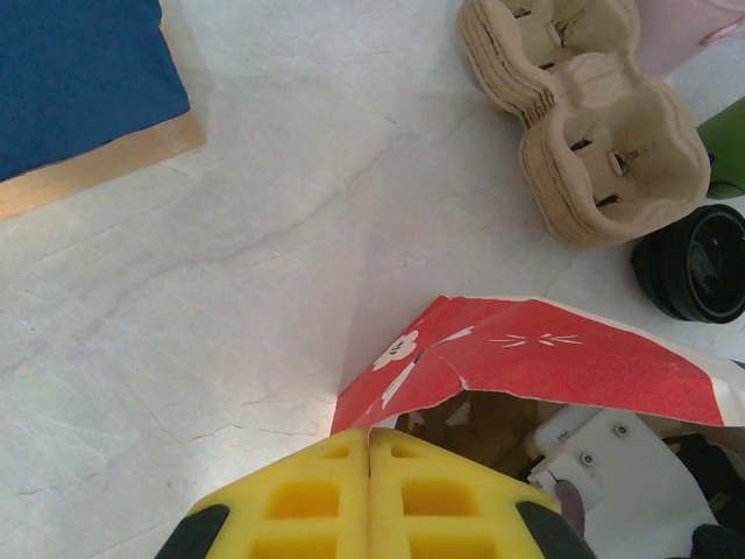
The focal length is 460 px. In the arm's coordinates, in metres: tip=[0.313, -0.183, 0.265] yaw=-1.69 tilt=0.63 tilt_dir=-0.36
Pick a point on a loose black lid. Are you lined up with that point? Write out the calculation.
Loose black lid: at (700, 263)
Going straight down, the gripper lands at: (309, 381)
Offset right in the picture ≈ 0.303 m
Offset up in the picture ≈ 0.089 m
Picture right, in the arm's axes = (cos(yaw), sin(yaw)) = (cos(-1.69), sin(-1.69)) = (-0.119, -0.993)
Picture up, in the arm's axes = (-sin(yaw), cos(yaw)) = (0.993, -0.119)
Move = offset right × picture right + offset up × picture up = 0.303 × (-0.119, -0.993) + 0.089 × (0.993, -0.119) = (0.052, -0.311) m
Target = tip + move = (0.313, -0.183) + (0.052, -0.311) = (0.365, -0.494) m
Distance to move = √(0.052² + (-0.311)²) = 0.315 m
Lined up (within 0.02 m)? 0.315 ≥ 0.02, so no
